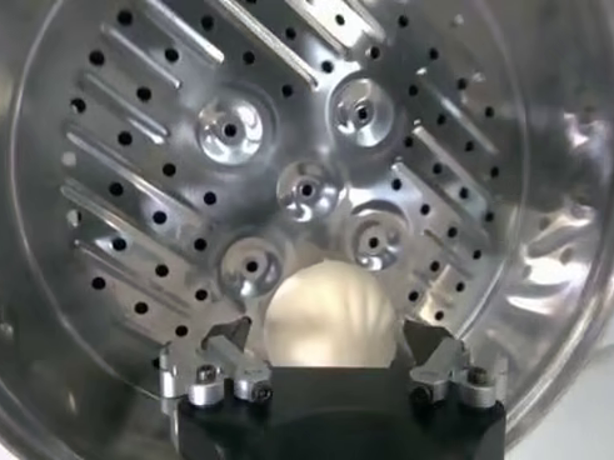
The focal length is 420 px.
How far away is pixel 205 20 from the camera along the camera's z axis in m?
0.196

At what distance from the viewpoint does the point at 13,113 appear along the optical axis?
17.2 cm

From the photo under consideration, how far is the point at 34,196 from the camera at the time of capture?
0.184 metres

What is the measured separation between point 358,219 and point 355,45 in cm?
9.3

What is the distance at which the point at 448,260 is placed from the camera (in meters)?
0.258

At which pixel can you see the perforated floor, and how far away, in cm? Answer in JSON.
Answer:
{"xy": [155, 163], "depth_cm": 20.4}

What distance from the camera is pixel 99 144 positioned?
19.5 cm

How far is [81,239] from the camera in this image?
201 millimetres

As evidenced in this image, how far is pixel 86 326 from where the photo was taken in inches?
7.94

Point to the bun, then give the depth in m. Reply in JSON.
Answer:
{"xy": [329, 319], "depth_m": 0.226}

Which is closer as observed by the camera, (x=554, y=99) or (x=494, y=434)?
(x=494, y=434)

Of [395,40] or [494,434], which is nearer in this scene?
[494,434]

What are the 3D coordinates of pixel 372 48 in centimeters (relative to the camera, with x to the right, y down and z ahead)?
(3.4, -9.6, 21.9)

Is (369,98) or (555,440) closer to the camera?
(369,98)

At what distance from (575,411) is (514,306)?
0.940 ft

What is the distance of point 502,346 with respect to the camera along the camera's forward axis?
0.233 meters

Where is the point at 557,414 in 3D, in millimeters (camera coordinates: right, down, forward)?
(264, 194, 430)

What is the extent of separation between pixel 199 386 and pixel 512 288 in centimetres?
19.5

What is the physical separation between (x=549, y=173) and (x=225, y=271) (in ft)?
0.646
